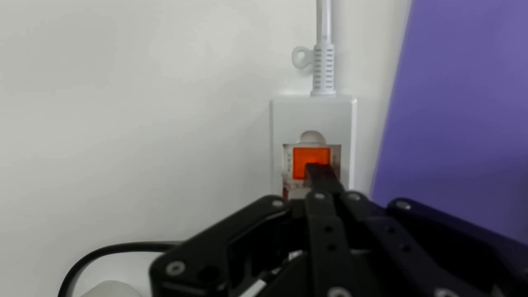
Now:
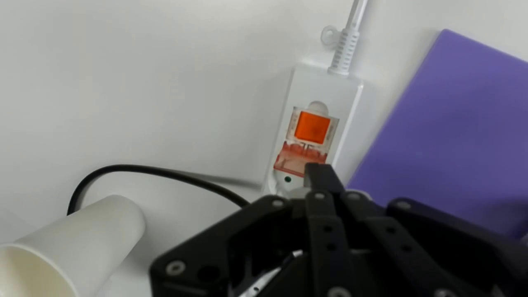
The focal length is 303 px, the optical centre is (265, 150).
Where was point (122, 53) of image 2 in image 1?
[81, 113]
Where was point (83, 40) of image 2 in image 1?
[38, 112]
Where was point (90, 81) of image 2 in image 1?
[55, 155]
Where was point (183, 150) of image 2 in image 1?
[172, 203]
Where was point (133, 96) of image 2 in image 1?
[104, 157]
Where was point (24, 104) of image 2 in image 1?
out of view
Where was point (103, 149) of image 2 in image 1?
[84, 229]
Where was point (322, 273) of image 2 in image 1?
on the gripper
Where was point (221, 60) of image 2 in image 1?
[188, 86]
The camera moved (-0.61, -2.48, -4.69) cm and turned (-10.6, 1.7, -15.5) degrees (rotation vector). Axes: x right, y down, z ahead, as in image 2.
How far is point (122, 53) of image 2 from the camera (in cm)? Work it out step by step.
Match in image 1: (81, 113)
Lens distortion: small
With the camera's turn undone = (81, 113) rotated by (10.6, -1.7, 15.5) degrees = (83, 0)
Parallax in y = 0 - 53 = -53 px
Pixels from centre = 0 - 150 = -150 px
Depth = (focal length × move down - pixels from centre × move ahead) / parallax = (303 × (-2.48) - (-150) × (-4.69)) / (-53) = (-751.44 - 703.5) / (-53) = -1454.94 / (-53) = 27.5 cm
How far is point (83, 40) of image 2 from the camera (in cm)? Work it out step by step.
Match in image 1: (38, 112)
Lens distortion: small
With the camera's turn undone = (38, 112) rotated by (10.6, -1.7, 15.5) degrees = (37, -15)
Parallax in y = -15 - 40 = -55 px
Pixels from centre = -15 - 150 = -165 px
Depth = (focal length × move down - pixels from centre × move ahead) / parallax = (303 × (-2.48) - (-165) × (-4.69)) / (-55) = (-751.44 - 773.85) / (-55) = -1525.29 / (-55) = 27.7 cm
